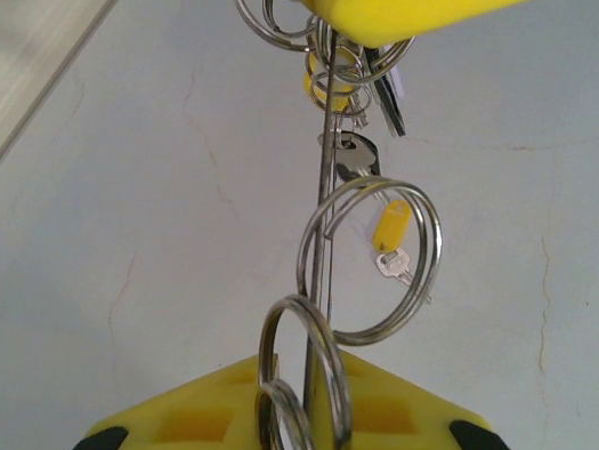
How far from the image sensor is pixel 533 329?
314mm

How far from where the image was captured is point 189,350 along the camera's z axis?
383mm

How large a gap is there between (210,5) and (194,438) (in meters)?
0.60

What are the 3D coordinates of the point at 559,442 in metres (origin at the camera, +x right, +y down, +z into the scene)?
(0.160, 0.133, 0.285)

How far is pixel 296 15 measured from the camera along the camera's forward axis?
0.52 metres

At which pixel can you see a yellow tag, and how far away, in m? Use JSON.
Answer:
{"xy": [389, 226], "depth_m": 0.371}

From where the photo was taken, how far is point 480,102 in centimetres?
39.7

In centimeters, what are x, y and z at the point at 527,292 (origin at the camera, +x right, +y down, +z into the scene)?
(16.1, 4.8, 32.4)

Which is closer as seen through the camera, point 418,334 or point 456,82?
point 418,334

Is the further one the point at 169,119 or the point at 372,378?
the point at 169,119

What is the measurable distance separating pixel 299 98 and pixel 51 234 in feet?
1.02

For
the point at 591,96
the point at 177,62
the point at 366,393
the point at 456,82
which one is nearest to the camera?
the point at 366,393

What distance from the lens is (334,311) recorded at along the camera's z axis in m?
0.36

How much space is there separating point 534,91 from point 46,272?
0.51 metres

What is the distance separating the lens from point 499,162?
36.9cm

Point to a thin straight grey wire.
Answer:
(324, 175)

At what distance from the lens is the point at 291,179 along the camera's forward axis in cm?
42.4

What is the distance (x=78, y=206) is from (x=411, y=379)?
39.2 cm

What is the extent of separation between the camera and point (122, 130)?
52.3cm
